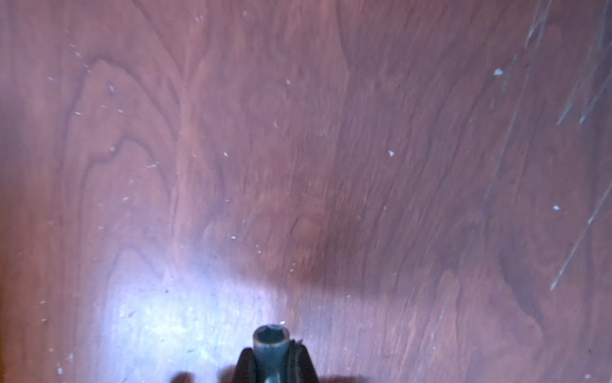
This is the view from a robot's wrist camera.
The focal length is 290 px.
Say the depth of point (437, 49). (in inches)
The camera is 4.5 inches from point (437, 49).

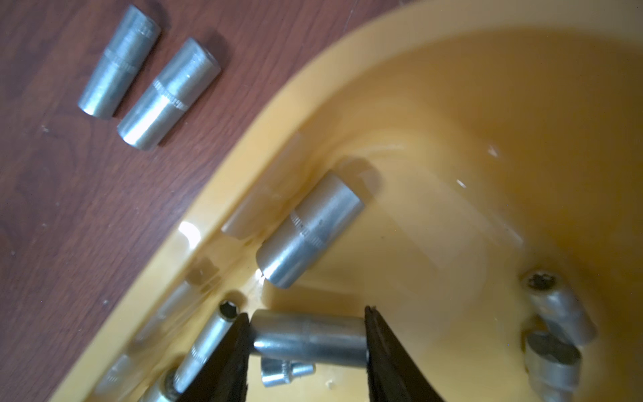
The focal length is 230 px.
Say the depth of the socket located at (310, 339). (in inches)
The camera is 3.4 inches from the socket located at (310, 339).

